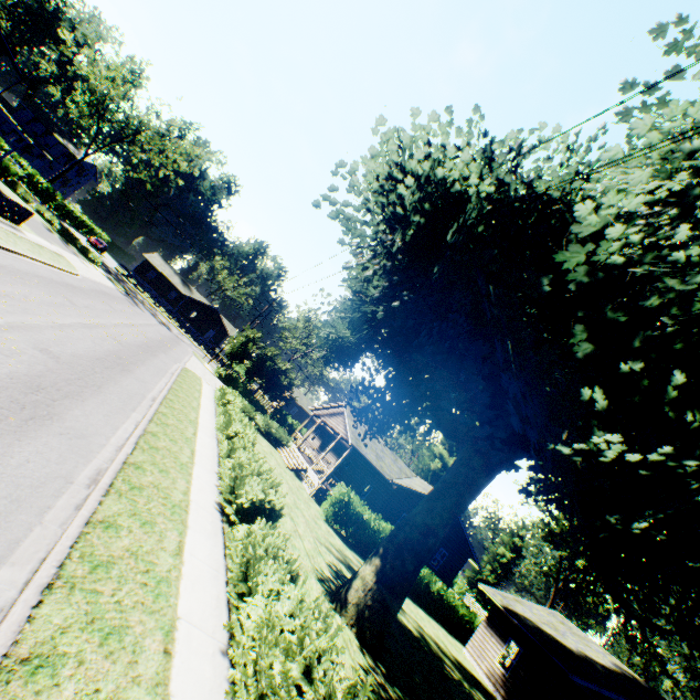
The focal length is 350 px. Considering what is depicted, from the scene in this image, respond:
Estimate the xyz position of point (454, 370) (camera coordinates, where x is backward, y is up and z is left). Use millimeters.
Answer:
(-10907, -634, -3223)

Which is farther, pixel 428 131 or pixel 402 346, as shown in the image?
pixel 402 346

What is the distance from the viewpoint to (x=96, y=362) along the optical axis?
12.6 m

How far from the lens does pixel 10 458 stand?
18.8ft

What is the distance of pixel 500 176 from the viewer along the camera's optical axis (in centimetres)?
1183

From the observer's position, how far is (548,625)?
20.8 meters

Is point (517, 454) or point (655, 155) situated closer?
point (655, 155)

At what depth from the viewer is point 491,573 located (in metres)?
58.1

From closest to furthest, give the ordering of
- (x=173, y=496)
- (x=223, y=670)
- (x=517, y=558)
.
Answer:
(x=223, y=670) < (x=173, y=496) < (x=517, y=558)

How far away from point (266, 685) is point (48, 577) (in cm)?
313

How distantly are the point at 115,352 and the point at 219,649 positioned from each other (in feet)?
44.8

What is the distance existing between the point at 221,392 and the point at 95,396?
1509 centimetres

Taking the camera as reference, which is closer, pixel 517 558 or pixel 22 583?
pixel 22 583

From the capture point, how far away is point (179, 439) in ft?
40.8

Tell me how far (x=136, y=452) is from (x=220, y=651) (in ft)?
17.4

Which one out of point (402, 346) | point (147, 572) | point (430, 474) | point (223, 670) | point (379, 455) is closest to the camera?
point (223, 670)

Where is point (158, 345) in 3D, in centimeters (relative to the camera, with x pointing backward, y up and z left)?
(-2628, 36, 1424)

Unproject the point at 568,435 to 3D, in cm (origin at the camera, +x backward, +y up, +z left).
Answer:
(-927, -225, -572)

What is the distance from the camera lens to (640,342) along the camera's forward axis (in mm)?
7510

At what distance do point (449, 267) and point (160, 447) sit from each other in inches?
381

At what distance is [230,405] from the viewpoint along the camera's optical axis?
22.6 meters

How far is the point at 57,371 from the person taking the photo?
962cm

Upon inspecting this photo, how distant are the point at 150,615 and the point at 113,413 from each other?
6716 millimetres
